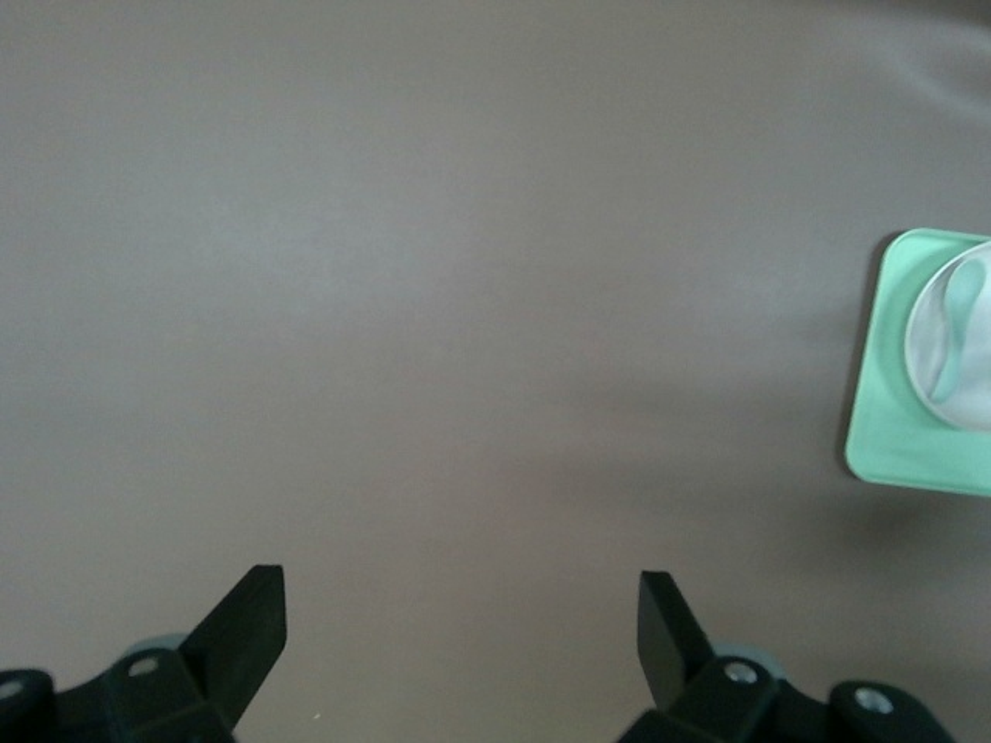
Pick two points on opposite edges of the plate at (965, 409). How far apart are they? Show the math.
Real size ≈ 16.6 cm
Edge pixels: (947, 262), (947, 423)
Size in the image = 423 - 262 = 161 px
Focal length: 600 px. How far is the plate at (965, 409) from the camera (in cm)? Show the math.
Distance = focal length × real size / size in the image = 600 × 16.6 / 161 = 61.9 cm
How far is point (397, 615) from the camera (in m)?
0.651
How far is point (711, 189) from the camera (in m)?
0.610
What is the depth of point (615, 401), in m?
0.630
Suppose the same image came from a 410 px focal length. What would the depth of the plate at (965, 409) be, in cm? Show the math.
Distance = focal length × real size / size in the image = 410 × 16.6 / 161 = 42.3 cm
